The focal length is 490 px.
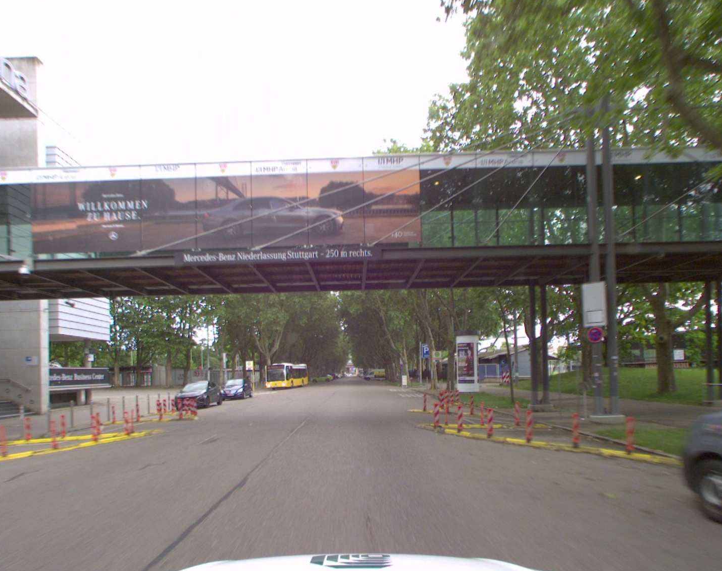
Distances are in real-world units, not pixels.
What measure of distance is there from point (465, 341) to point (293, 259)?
19040 mm

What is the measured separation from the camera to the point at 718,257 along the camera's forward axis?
16.7 metres

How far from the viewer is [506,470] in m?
7.30

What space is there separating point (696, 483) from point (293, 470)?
17.4ft

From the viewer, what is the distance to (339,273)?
16919 mm

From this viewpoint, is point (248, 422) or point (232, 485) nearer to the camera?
point (232, 485)

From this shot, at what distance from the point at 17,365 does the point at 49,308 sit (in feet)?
14.3

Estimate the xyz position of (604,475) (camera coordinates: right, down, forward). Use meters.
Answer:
(3.62, 2.80, 7.05)

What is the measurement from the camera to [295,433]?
12.2 meters

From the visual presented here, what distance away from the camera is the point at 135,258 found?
1435 centimetres

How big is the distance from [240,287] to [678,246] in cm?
1455

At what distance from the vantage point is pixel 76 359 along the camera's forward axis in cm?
6168

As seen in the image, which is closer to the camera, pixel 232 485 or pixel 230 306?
pixel 232 485

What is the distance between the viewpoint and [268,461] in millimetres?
8221

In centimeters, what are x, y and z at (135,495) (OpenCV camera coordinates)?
(-297, 269, 592)

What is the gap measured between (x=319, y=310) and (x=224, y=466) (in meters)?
62.0

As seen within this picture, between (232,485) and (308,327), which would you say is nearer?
(232,485)

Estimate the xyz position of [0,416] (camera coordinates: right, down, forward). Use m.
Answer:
(-16.04, 5.69, 20.43)

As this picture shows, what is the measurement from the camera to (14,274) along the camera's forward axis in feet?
50.8

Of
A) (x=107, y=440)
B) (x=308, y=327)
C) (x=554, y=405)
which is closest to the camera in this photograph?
(x=107, y=440)

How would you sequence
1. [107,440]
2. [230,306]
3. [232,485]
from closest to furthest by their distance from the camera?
1. [232,485]
2. [107,440]
3. [230,306]

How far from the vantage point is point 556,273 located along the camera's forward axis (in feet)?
58.1

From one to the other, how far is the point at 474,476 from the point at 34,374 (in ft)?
78.5
